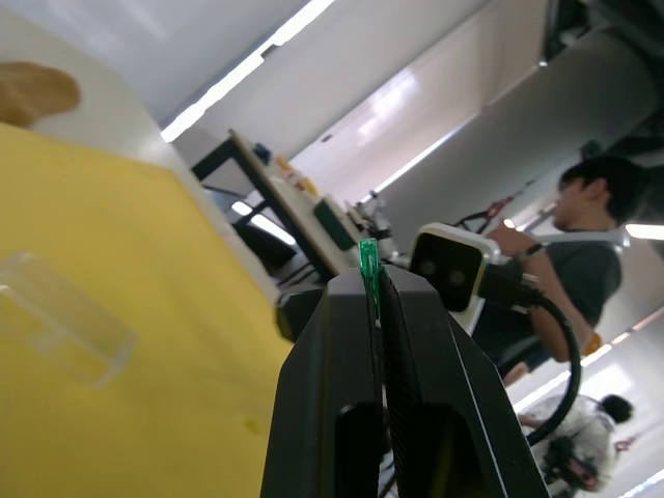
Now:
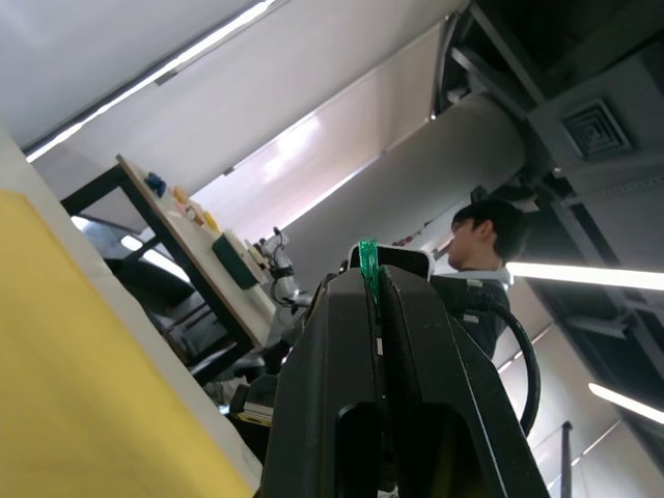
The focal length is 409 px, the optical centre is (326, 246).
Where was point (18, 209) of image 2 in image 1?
[168, 180]
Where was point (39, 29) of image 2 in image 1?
[167, 22]
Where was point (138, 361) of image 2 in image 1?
[263, 306]
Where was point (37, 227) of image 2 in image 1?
[182, 195]
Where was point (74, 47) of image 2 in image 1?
[192, 33]
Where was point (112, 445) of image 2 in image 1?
[253, 365]
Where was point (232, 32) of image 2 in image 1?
out of view
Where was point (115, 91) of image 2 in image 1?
[226, 69]
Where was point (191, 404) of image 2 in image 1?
hidden
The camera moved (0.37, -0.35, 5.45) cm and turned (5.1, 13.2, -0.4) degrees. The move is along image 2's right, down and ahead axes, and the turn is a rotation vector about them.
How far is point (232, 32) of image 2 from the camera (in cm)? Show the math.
Match in image 1: out of view, so can't triangulate
Depth by eye: about 131.2 cm
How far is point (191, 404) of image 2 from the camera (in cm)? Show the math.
Match in image 1: hidden, so can't triangulate
Depth by eye: about 55.9 cm
